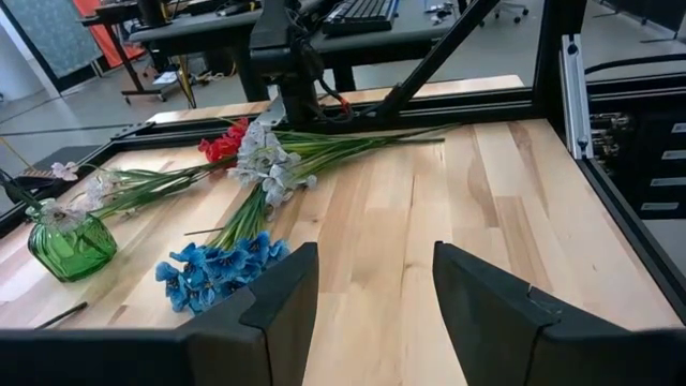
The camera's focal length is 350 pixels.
Moving the blue sprig over to the green vase requires a horizontal shift in the frame to the left.
The vertical direction in the image that takes the gripper toward the blue sprig is down.
